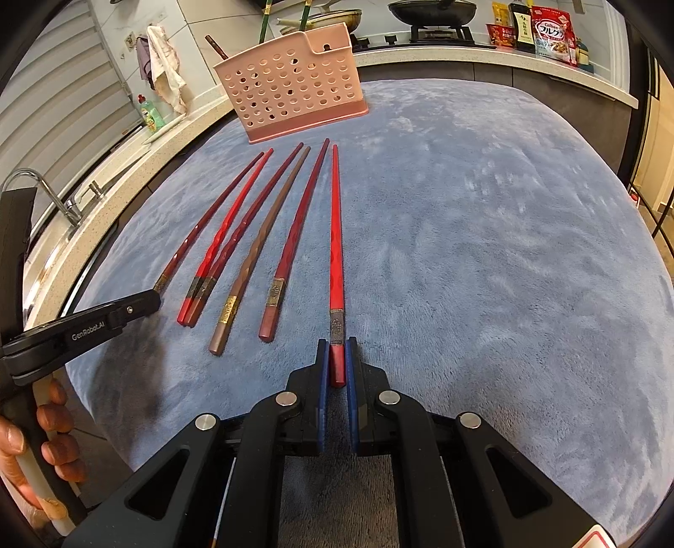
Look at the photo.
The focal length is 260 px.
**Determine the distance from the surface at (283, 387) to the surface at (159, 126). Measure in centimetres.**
Looks like 119.0 cm.

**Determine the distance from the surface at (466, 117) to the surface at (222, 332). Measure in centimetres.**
Looks like 34.4 cm.

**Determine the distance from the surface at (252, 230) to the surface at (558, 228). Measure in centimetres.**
Looks like 23.4 cm.

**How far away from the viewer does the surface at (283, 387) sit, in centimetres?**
That's 12.3 cm.

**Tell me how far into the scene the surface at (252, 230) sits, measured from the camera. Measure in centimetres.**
Somewhere near 20.2 cm.

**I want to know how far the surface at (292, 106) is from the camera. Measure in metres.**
Approximately 0.293 m.

